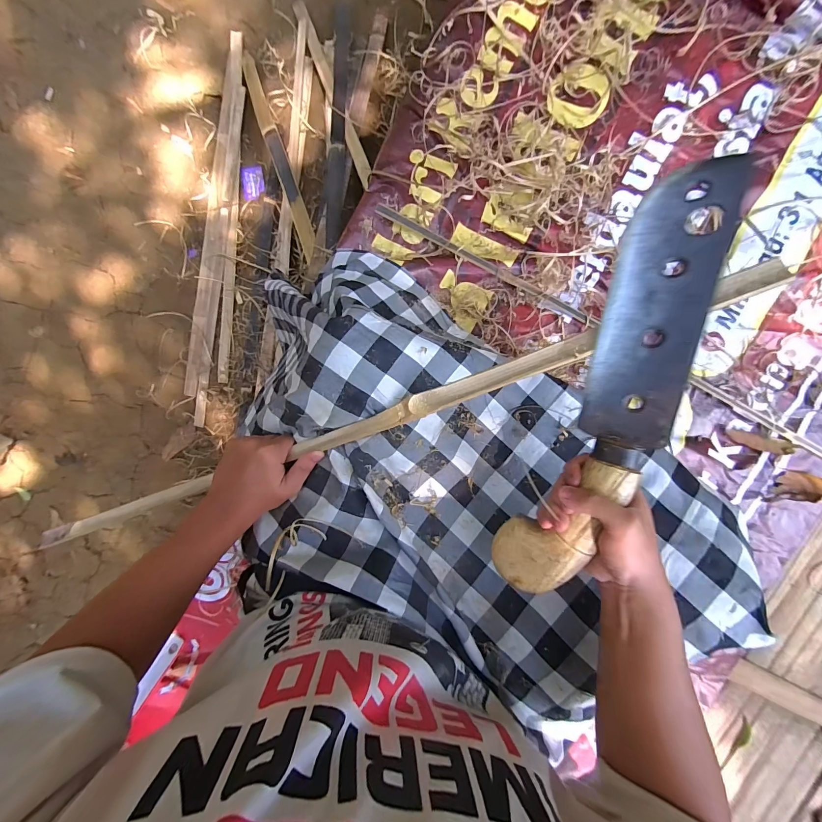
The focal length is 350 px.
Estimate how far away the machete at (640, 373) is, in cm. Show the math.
Edge pixels: (720, 156), (533, 595)
Actual size ≈ 40.7 cm
Apparent size = √((720 - 533)² + (595 - 156)²) = 477 px
Depth = focal length · actual size / apparent size = 350 · 40.7 / 477 = 29.9 cm
